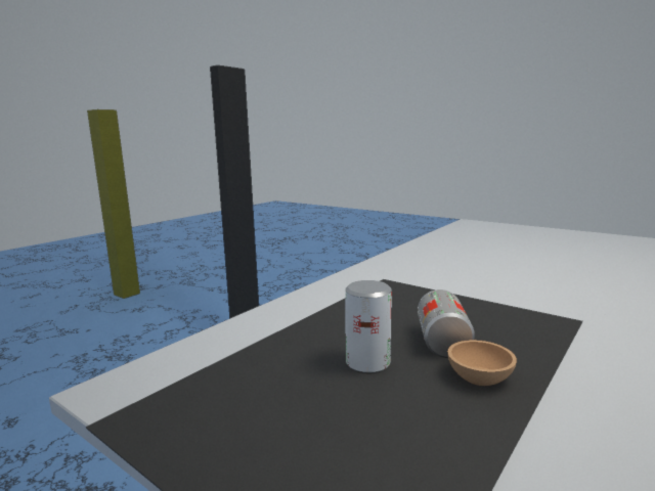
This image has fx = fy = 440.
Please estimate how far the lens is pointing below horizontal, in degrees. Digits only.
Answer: 14
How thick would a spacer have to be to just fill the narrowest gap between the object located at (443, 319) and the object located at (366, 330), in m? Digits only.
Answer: 0.055
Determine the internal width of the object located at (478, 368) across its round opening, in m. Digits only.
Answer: 0.080
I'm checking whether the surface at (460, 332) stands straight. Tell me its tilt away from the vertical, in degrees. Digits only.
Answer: 0
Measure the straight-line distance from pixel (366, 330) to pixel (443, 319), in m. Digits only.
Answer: 0.125
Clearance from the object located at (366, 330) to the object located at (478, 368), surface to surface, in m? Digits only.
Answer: 0.081
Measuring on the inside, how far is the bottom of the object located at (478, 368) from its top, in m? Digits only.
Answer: 0.031
